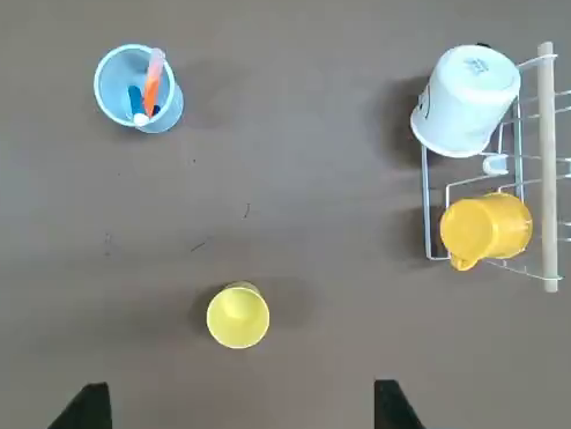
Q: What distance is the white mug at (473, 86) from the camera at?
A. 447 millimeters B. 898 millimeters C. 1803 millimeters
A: A
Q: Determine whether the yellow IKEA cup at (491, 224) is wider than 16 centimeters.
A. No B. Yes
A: A
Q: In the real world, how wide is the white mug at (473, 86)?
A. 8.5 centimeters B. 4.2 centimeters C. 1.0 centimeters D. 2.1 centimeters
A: A
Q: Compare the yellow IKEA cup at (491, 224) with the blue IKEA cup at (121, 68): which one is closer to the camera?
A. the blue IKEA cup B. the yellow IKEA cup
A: B
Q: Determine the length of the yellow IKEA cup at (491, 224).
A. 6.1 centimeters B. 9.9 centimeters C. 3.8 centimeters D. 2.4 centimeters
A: B
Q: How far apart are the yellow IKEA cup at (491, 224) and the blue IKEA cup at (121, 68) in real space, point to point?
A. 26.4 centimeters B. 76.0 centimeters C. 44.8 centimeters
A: C
